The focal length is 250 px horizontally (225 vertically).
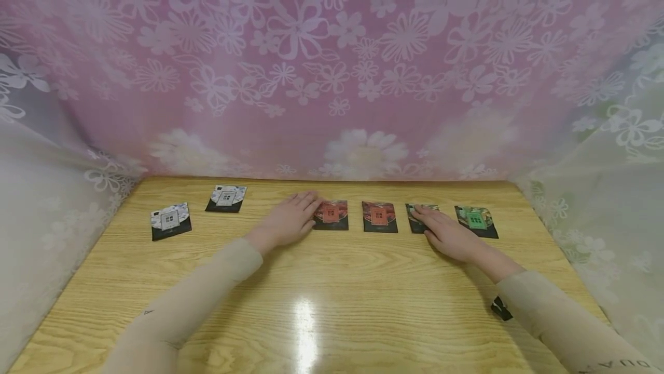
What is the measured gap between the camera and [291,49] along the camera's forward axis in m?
0.347

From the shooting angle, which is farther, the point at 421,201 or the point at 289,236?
the point at 421,201

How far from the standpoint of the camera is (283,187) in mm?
644

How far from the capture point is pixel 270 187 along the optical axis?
0.645m

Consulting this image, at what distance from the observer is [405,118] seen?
464 millimetres

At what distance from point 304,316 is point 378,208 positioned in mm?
296

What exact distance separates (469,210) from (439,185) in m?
0.103

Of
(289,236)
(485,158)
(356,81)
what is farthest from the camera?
(485,158)

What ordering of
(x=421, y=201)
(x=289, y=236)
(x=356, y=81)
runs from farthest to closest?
(x=421, y=201) → (x=289, y=236) → (x=356, y=81)

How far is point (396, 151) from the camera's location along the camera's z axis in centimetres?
53.6

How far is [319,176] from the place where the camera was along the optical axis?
611mm

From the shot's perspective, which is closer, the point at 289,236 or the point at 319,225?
the point at 289,236

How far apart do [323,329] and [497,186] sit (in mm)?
572

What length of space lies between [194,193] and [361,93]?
1.553ft

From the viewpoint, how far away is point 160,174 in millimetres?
645

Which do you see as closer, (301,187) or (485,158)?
(485,158)

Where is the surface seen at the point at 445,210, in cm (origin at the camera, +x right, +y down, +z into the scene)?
(28.8, 6.3, 59.6)

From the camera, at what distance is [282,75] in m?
0.376

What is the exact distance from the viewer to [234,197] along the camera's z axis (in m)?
0.610

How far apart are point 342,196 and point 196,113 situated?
36.5 cm

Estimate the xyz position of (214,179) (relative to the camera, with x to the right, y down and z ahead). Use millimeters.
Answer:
(-292, -22, 654)

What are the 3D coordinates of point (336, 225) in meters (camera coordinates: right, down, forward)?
(0.026, 0.096, 0.561)

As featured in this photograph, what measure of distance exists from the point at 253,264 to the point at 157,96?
1.130 ft
